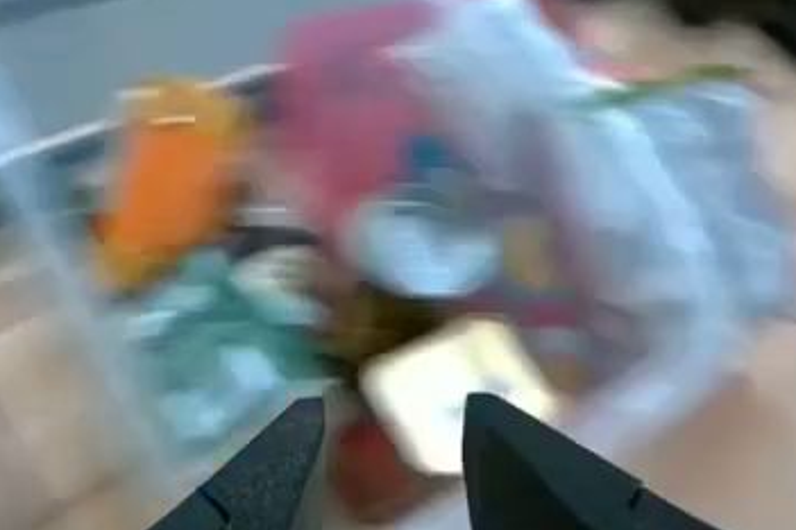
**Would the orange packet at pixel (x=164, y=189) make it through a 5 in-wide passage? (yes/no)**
Yes

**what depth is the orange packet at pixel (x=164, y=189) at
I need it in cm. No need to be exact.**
30

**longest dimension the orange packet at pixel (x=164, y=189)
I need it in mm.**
87

